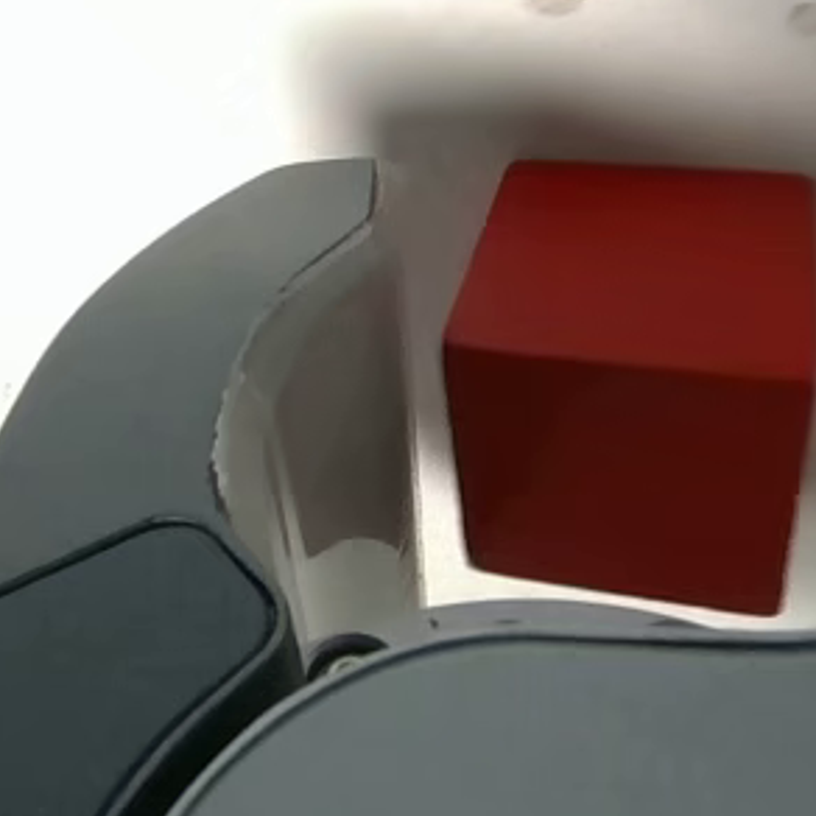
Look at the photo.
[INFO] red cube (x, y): <635, 370>
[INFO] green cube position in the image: No green cube visible
